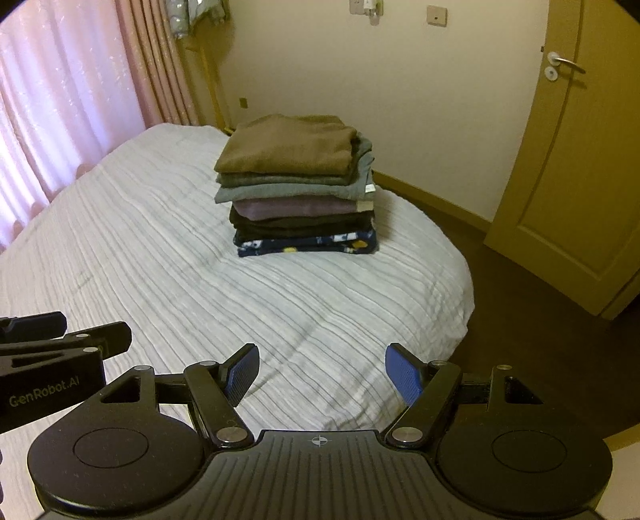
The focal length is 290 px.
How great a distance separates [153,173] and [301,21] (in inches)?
44.86

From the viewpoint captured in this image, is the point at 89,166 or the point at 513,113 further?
the point at 89,166

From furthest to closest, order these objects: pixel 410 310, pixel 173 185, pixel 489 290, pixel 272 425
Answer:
pixel 489 290 > pixel 173 185 > pixel 410 310 > pixel 272 425

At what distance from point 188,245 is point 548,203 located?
1320 millimetres

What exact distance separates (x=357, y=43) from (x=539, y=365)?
1.651 meters

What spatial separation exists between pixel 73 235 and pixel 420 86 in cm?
150.2

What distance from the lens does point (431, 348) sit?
0.523m

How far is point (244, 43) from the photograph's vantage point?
1482mm

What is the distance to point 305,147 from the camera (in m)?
0.517

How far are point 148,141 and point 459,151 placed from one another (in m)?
1.417

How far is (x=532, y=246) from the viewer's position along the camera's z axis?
3.568 ft

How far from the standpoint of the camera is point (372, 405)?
444 mm

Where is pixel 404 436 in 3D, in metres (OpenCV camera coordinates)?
(0.020, 0.036, 0.053)

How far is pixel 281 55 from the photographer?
1.412m

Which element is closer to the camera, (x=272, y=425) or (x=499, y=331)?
(x=272, y=425)

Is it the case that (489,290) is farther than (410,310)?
Yes

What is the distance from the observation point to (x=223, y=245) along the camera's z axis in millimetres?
621

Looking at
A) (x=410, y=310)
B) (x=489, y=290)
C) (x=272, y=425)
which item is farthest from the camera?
(x=489, y=290)

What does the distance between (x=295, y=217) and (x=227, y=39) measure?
5.957ft

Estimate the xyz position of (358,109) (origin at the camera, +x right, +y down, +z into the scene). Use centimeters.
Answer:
(25.2, -83.5, 140.2)

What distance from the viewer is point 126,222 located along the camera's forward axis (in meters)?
0.722

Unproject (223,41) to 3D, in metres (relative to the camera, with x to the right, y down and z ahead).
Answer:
(-0.617, -1.566, 1.551)

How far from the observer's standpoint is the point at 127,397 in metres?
0.067
